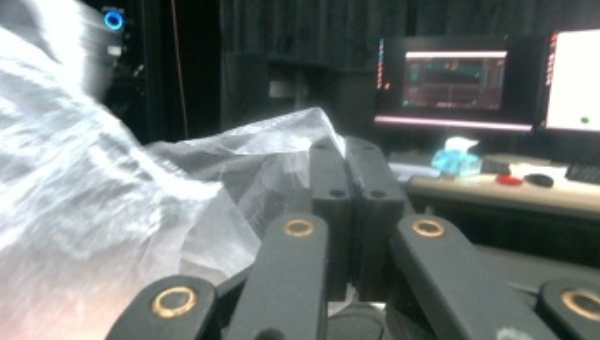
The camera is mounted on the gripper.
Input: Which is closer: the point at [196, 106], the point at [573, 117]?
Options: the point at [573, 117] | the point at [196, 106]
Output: the point at [573, 117]
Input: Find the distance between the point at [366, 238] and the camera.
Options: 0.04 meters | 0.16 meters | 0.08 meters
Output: 0.08 meters
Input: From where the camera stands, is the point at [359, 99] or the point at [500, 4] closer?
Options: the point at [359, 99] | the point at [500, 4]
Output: the point at [500, 4]
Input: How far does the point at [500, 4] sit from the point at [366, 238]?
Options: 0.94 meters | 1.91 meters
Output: 1.91 meters
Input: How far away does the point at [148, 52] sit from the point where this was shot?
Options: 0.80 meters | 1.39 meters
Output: 1.39 meters
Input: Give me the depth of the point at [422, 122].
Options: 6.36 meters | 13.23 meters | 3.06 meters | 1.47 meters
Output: 1.47 meters
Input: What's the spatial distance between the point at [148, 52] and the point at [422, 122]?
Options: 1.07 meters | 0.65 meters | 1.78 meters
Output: 1.07 meters
